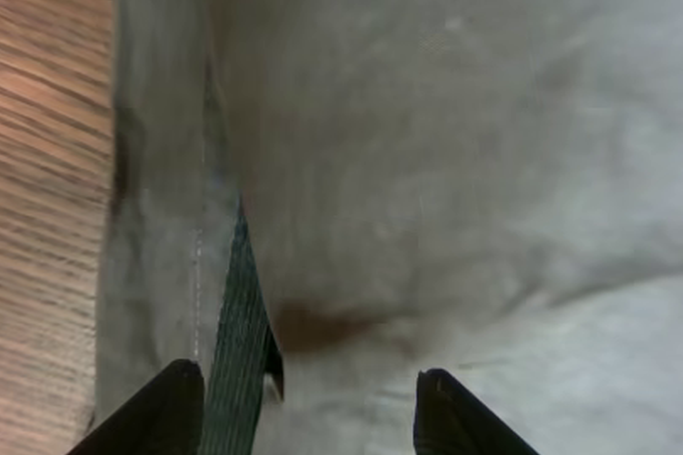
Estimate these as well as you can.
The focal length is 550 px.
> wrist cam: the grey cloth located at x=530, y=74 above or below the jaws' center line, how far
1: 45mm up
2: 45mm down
1
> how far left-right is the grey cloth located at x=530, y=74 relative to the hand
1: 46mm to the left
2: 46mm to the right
2
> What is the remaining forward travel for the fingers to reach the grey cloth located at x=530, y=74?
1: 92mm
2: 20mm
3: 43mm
3
